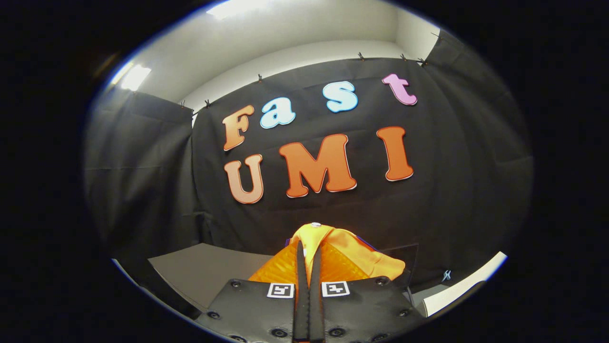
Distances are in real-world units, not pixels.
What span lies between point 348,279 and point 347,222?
2.335 ft

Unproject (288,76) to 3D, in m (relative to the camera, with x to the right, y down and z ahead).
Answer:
(-0.150, -0.823, 0.902)

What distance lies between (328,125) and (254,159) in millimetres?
487

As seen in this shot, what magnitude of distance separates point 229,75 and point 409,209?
226.7cm

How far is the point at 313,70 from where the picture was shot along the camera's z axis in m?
0.855

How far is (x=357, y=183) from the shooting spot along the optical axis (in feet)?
2.389

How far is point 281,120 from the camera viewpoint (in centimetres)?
86.3

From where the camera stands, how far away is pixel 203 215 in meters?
0.984

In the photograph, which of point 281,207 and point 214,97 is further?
point 214,97

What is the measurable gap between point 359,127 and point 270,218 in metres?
0.758

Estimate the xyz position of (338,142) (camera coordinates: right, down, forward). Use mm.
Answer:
(154, -186, 761)

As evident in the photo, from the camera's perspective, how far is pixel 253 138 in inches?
35.39

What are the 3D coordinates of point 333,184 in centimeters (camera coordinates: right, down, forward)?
(12.3, 6.1, 75.5)

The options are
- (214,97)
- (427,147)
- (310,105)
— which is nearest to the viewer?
(427,147)

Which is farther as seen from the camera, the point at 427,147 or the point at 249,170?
the point at 249,170

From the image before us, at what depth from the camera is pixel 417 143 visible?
0.660 m

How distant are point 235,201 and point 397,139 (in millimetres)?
1050

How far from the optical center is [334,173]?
75.7 centimetres

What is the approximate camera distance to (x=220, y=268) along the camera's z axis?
327 millimetres

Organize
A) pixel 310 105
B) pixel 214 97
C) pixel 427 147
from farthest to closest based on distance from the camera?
pixel 214 97
pixel 310 105
pixel 427 147

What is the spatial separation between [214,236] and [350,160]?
1174mm

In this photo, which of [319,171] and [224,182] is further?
[224,182]

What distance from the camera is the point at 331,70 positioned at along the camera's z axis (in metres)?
0.817
